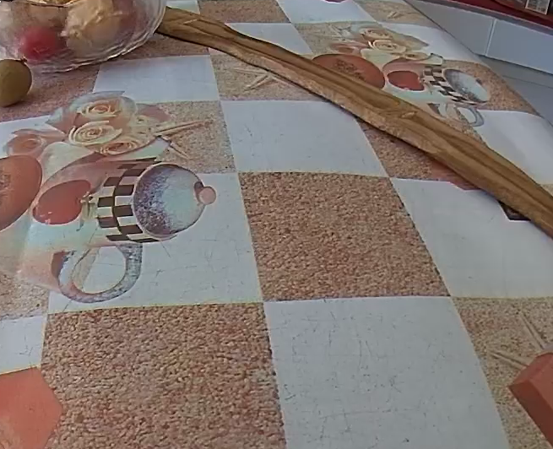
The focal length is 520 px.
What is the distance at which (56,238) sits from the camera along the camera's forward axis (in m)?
0.17

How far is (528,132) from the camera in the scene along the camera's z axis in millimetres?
258

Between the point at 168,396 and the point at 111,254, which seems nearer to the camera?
the point at 168,396

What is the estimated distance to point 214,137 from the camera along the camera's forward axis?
0.22m

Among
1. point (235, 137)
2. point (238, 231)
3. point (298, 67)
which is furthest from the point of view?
point (298, 67)

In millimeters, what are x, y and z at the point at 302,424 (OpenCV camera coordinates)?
(7, 49, 121)

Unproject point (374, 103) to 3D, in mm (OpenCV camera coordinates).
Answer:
(47, -59, 243)

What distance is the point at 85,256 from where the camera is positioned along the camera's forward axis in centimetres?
15.9

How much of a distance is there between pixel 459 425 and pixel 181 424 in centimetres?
7.4

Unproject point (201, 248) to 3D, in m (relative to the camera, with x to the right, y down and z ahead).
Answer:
(-0.024, 0.008, 0.166)

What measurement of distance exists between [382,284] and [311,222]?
35 mm

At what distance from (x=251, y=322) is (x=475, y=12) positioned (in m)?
1.98

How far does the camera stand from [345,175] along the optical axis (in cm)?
20.8

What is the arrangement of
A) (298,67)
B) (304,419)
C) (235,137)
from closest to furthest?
(304,419) → (235,137) → (298,67)

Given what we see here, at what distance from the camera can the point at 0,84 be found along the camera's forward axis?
9.01 inches

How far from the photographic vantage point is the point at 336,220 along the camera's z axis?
184mm

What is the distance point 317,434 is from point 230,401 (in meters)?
0.02

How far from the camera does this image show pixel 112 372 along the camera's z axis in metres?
0.13

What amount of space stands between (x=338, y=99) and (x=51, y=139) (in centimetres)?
13.3

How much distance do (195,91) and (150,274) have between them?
0.429ft

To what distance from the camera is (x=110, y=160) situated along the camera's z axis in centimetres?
20.2

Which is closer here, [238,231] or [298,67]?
[238,231]

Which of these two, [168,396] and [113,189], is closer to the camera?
[168,396]
